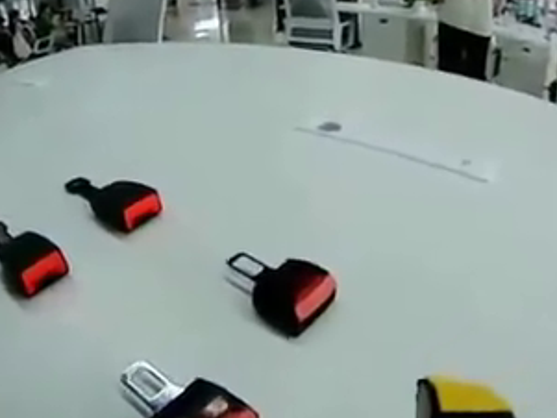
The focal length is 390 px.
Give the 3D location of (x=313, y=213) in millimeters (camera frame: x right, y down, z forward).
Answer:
(36, 5, 396)

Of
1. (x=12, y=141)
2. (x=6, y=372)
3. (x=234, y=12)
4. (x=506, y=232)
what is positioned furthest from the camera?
(x=234, y=12)

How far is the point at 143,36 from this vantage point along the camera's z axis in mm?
1514

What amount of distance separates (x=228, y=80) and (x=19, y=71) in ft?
3.46

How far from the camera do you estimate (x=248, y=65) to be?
0.96 m

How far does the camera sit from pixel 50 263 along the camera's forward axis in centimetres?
28.6

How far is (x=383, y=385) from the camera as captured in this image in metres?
0.23

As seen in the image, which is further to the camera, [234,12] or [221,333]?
[234,12]

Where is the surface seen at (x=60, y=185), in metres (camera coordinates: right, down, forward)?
(-0.276, -0.031, 0.442)

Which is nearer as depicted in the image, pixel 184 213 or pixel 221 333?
pixel 221 333

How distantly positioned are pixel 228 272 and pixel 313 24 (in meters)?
2.92

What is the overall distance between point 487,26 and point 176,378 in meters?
2.64

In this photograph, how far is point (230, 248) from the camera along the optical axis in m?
0.34

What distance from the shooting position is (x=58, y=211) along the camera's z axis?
0.39 metres

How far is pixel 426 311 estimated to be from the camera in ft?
0.94

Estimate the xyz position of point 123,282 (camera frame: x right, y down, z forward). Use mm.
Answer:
(-128, 62, 304)

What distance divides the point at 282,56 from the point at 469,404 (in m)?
1.08

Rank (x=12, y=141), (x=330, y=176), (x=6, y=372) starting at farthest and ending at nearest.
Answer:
(x=12, y=141) > (x=330, y=176) > (x=6, y=372)

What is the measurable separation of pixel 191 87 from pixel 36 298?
24.45 inches

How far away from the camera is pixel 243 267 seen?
0.32 m

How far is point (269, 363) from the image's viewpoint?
0.25 m

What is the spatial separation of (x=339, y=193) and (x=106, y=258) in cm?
25.3
